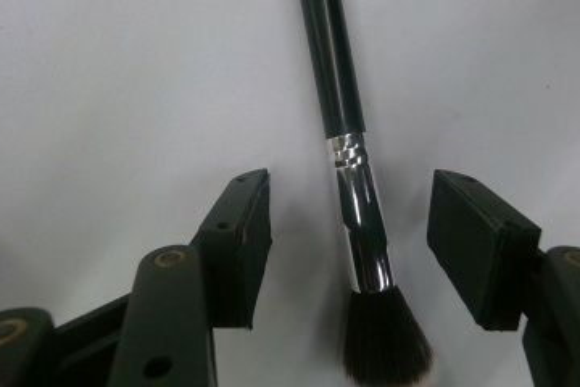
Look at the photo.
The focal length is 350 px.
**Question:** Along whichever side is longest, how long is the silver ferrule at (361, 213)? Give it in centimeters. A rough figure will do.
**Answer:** 5 cm

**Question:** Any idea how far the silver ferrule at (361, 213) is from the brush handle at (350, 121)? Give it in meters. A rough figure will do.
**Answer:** 0.03 m

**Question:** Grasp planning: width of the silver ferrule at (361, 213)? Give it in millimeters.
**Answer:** 11 mm

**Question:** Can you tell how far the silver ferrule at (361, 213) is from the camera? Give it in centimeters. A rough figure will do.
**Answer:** 10 cm

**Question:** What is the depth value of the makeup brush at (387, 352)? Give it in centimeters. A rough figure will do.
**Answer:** 10 cm

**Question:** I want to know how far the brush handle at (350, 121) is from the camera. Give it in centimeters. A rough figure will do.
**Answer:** 10 cm

